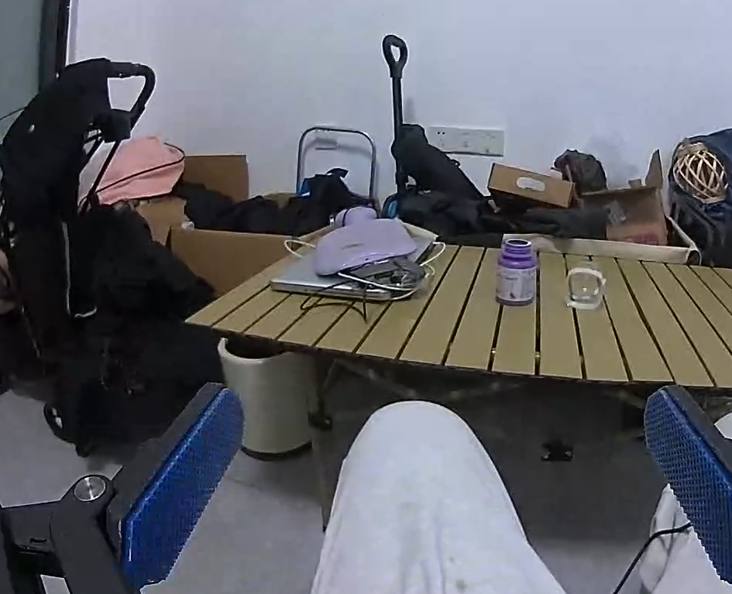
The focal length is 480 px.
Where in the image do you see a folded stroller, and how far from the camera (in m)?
[59, 221], 0.898 m

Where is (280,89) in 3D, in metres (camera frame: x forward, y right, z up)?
(1.571, -0.326, 0.724)

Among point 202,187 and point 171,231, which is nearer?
point 171,231

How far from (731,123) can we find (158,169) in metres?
2.038

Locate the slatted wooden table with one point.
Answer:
[601,345]

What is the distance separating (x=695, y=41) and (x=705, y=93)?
0.184 m

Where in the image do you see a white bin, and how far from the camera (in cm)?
(268,400), 95.0 cm

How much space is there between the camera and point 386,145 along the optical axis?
5.094ft

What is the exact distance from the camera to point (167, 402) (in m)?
0.992

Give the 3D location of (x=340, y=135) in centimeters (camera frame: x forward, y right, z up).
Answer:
(158.0, -9.8, 55.1)

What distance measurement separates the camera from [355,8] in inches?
55.38

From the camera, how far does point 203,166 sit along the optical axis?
5.658 ft

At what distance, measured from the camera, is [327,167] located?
162.9 centimetres

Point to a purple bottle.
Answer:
(516, 272)

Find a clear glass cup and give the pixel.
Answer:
[583, 289]

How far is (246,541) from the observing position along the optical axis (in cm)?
85.0

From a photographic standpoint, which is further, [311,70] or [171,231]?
[311,70]

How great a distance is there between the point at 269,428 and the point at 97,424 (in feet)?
1.399

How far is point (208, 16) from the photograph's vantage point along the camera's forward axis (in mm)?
1523

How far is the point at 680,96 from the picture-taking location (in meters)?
1.214

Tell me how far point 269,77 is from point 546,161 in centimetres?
101.4

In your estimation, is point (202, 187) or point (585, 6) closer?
point (585, 6)

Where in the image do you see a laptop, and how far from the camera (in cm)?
(330, 283), 82.4 cm
